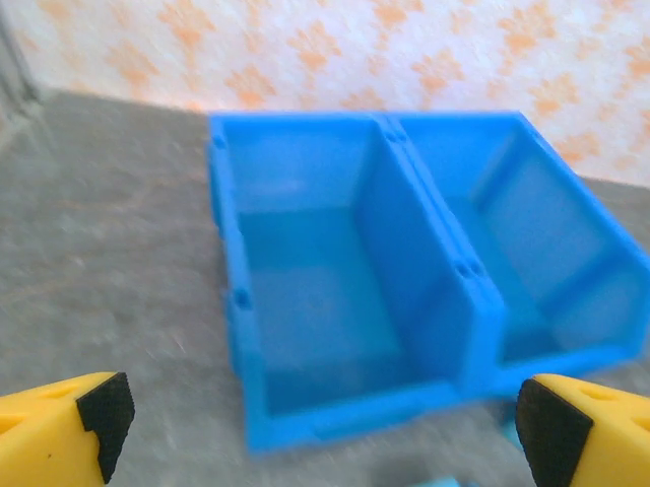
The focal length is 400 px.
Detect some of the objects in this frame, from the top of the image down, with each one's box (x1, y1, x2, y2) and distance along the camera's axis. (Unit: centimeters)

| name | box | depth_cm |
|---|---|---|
| light blue object | [207, 113, 650, 453] | 35.4 |
| blue plastic bin | [398, 113, 650, 395] | 34.6 |

